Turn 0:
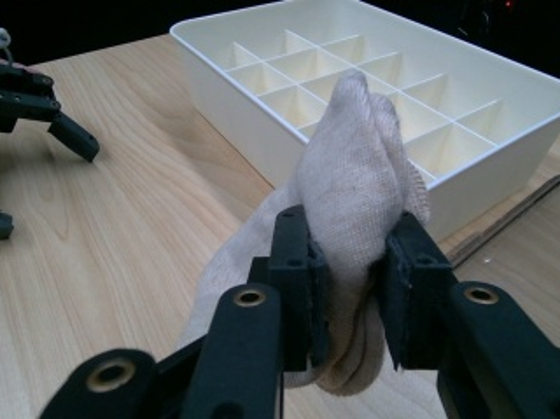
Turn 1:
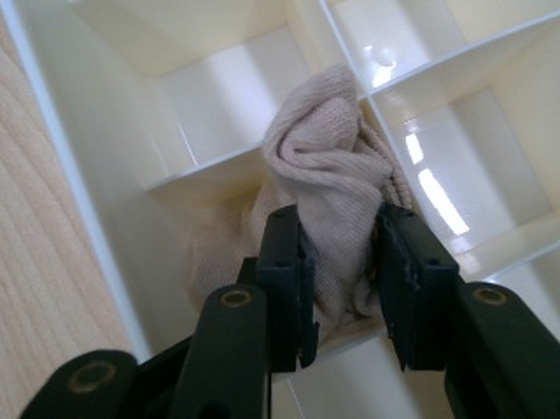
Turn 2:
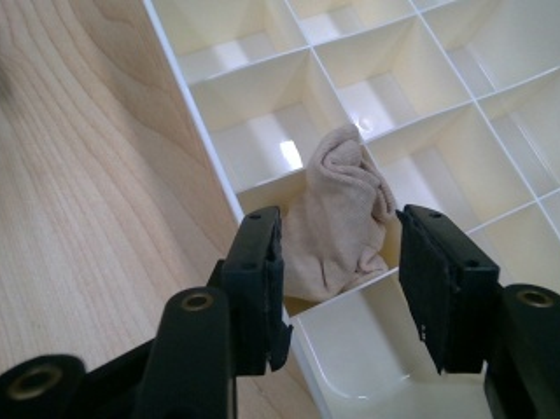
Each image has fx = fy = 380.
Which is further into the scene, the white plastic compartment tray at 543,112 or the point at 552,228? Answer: white plastic compartment tray at 543,112
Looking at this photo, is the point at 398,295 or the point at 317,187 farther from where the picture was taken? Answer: point at 398,295
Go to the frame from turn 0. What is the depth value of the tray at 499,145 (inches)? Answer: 8.1
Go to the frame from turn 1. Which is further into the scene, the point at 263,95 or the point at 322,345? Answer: point at 263,95
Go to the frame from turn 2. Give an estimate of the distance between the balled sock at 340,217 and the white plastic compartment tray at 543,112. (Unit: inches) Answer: 6.0
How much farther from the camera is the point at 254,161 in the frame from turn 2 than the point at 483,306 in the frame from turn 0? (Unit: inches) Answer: 6.2
